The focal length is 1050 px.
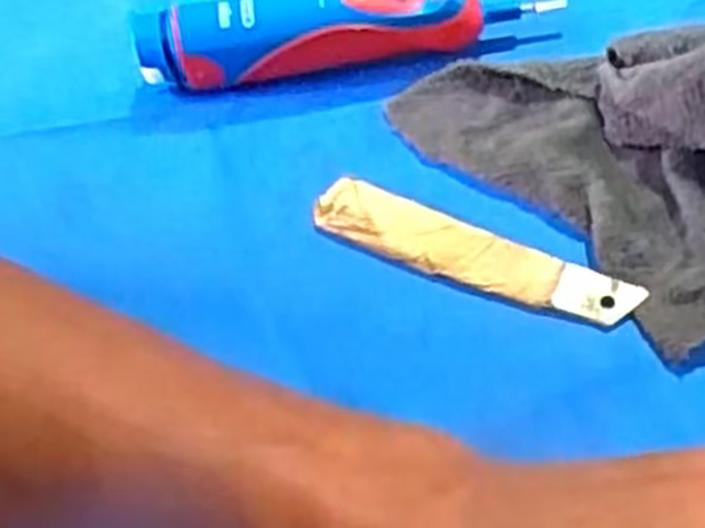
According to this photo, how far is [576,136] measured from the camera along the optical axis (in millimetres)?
383

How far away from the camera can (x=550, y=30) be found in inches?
16.24

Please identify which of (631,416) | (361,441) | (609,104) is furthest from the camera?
(609,104)

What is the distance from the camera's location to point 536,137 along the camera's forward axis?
384mm

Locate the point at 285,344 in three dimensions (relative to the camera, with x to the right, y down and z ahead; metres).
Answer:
(-0.022, 0.028, 0.368)

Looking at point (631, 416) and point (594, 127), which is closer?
point (631, 416)

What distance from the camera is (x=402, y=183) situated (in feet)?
1.30

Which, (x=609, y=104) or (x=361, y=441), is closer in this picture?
(x=361, y=441)

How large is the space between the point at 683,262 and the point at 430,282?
0.291 feet

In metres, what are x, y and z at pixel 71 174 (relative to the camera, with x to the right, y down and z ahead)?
(-0.105, -0.034, 0.414)

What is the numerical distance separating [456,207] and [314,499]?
0.14 metres

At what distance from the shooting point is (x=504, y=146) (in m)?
0.39

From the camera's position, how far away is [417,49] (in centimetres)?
40.3

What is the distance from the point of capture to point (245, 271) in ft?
1.26

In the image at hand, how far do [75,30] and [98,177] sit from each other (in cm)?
7.6

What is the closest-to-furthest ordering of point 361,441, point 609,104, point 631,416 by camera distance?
1. point 361,441
2. point 631,416
3. point 609,104

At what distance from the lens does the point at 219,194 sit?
0.40 metres

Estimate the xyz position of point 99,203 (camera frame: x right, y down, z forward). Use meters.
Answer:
(-0.093, -0.023, 0.408)

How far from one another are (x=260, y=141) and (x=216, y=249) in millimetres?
48

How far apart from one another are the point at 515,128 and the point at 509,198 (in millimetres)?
28

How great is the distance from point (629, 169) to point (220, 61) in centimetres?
15.8

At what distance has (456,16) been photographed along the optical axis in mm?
396

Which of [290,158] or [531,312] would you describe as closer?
[531,312]
